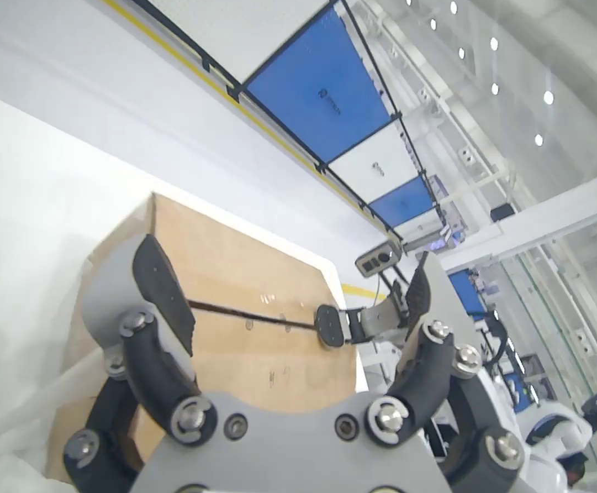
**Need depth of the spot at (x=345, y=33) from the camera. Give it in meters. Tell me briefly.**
I'd say 2.03 m.

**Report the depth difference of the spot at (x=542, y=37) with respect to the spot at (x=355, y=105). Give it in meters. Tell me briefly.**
by 1.38 m

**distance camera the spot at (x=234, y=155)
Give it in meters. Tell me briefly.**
Approximately 1.95 m.

